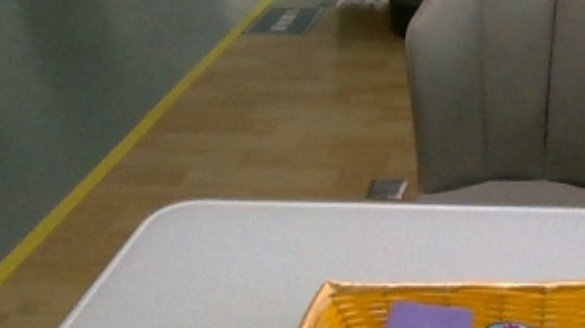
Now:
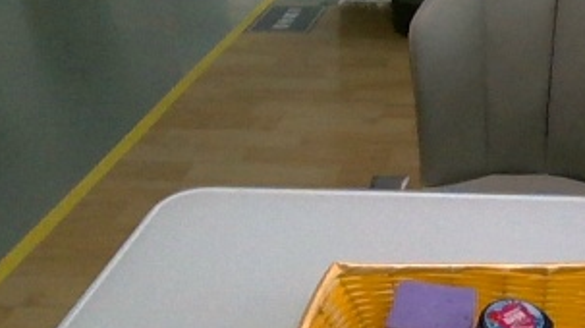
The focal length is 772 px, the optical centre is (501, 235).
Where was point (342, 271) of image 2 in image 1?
[335, 290]
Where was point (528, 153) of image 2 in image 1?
[526, 159]
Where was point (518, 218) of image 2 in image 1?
[516, 231]
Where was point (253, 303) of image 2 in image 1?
[244, 321]
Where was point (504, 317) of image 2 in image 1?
out of view
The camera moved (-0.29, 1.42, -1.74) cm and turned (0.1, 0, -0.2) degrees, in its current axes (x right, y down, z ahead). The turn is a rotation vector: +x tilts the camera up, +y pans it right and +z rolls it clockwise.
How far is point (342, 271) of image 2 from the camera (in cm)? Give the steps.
In image 1: (335, 290)
Lens distortion: small
Corrected for the turn = (335, 290) rotated by (-0.1, 0, 0.2) degrees = (335, 291)
Disparity in y = 291 − 271 = 20 px
Pixels from centre = 291 − 235 = 56 px
Depth = (focal length × move down − pixels from centre × move ahead) / disparity = (772 × 1.42 − 56 × (-1.74)) / 20 = (1096.24 − (-97.44)) / 20 = 1193.68 / 20 = 59.7 cm
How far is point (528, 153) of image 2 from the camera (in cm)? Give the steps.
In image 1: (526, 159)
Lens distortion: small
Corrected for the turn = (526, 159) rotated by (-0.1, 0, 0.2) degrees = (526, 160)
Disparity in y = 160 − 153 = 7 px, too small to triangulate
Depth ≈ 132.3 cm
